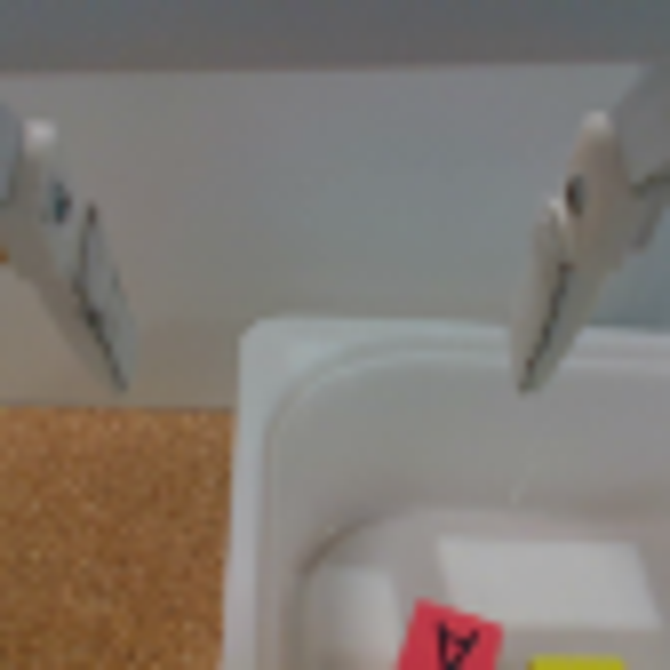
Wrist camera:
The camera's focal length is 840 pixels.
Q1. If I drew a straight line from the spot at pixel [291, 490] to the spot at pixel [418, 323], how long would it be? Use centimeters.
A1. The distance is about 9.6cm.

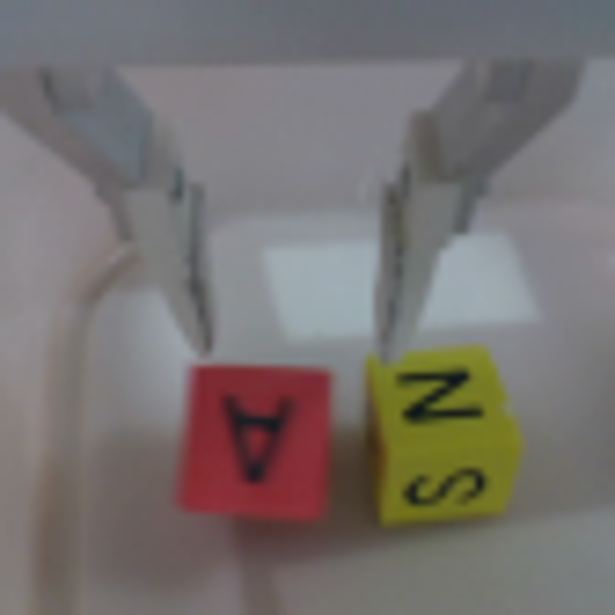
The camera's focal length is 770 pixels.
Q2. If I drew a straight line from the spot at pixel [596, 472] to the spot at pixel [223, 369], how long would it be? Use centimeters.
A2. The distance is about 11.8cm.

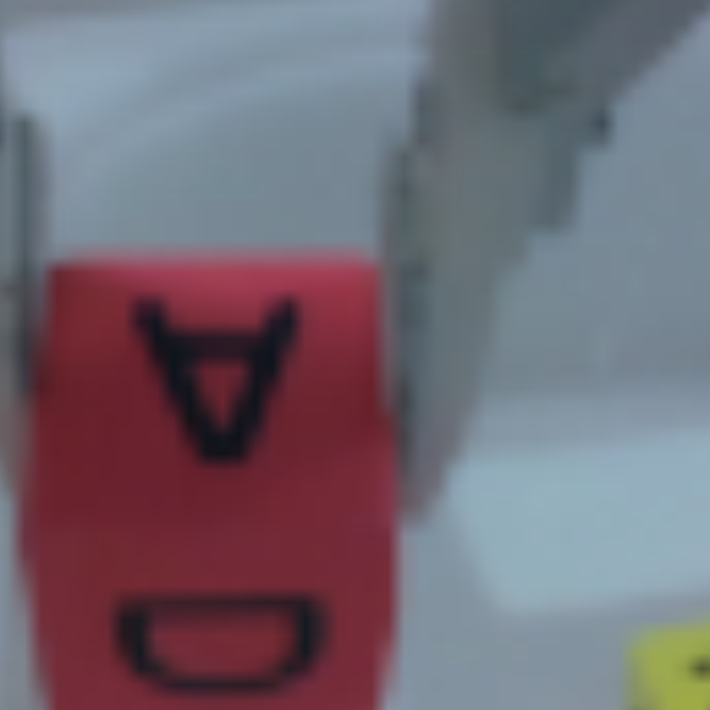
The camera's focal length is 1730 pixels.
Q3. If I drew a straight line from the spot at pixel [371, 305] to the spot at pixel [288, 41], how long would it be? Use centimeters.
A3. The distance is about 17.6cm.

